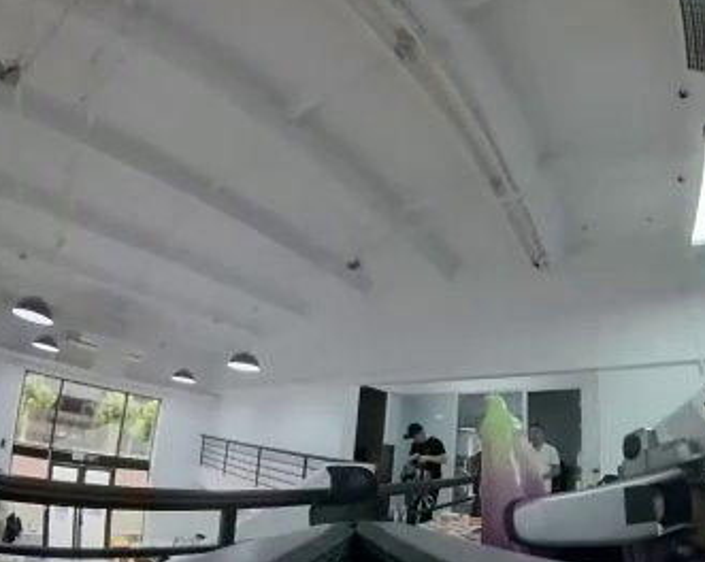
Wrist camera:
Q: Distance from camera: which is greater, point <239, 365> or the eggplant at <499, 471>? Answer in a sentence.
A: Looking at point <239, 365> and the eggplant at <499, 471>, the one further back is point <239, 365>.
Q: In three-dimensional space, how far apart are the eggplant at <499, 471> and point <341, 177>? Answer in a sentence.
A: As the crow flies, the eggplant at <499, 471> to point <341, 177> is 2.67 metres.
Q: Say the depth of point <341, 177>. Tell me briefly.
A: The depth at point <341, 177> is 2.64 metres.
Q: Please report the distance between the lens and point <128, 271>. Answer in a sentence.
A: Seen from the camera, point <128, 271> lies at a depth of 4.32 metres.
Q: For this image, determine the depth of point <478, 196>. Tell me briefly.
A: The distance from the camera to point <478, 196> is 2.76 metres.
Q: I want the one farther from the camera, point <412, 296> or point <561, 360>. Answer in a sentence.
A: Between point <412, 296> and point <561, 360>, the object deeper in the scene is point <412, 296>.
